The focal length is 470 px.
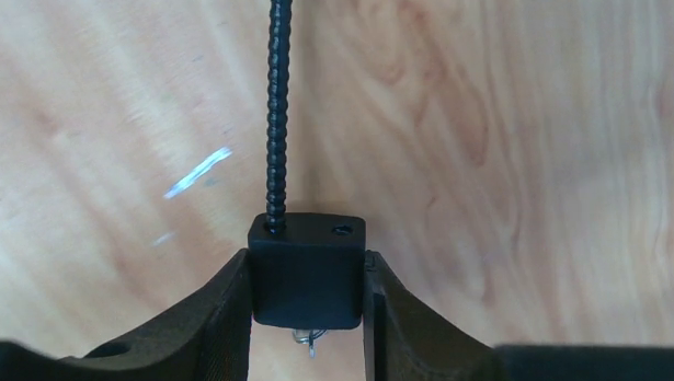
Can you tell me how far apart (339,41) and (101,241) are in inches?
4.20

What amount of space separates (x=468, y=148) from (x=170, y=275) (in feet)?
0.37

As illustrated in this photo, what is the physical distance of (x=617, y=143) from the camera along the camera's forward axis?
5.65 inches

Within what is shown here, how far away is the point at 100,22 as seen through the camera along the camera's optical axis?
0.428 ft

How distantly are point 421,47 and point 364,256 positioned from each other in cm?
6.1

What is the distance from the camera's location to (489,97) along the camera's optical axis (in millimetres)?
138

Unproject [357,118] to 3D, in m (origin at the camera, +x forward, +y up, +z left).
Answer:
(0.142, 0.021, -0.006)

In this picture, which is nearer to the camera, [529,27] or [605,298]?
[529,27]

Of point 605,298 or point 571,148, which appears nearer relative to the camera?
point 571,148

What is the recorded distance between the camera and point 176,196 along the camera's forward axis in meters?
0.15

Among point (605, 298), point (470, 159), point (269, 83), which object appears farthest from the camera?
point (605, 298)

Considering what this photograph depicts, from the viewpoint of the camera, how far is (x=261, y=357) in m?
0.18

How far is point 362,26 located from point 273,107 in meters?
0.03

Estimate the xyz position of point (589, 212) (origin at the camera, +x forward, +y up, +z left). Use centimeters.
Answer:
(15.4, -0.7, -8.2)

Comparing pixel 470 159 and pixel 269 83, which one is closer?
pixel 269 83

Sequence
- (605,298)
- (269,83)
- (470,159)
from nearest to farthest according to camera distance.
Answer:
(269,83) < (470,159) < (605,298)

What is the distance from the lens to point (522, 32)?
13.0 centimetres

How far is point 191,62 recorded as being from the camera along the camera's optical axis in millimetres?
135

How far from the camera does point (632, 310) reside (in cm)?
17.1

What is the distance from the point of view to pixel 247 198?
154 mm

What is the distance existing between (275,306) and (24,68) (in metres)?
0.10

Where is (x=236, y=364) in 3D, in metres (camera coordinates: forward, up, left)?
(0.111, -0.042, 0.024)

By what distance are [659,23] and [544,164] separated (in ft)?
0.15
